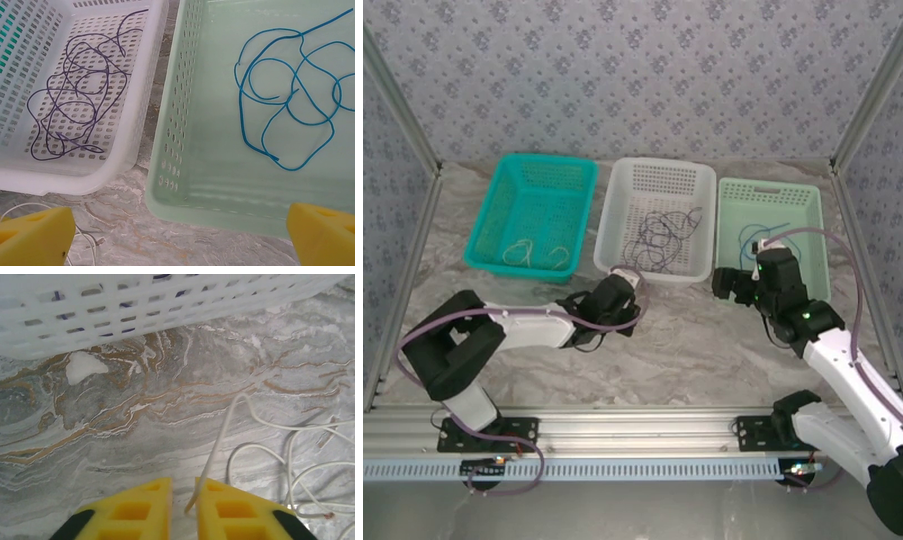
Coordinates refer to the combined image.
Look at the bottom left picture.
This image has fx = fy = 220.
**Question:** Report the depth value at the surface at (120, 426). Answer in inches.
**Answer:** around 4.5 in

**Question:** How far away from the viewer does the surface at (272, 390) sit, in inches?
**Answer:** around 5.2 in

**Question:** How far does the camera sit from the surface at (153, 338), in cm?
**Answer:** around 12.7 cm

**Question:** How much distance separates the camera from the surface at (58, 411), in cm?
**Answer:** around 11.0 cm

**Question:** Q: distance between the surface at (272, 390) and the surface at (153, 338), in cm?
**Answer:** around 7.8 cm

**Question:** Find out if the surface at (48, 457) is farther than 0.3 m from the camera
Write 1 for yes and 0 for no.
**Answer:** 0

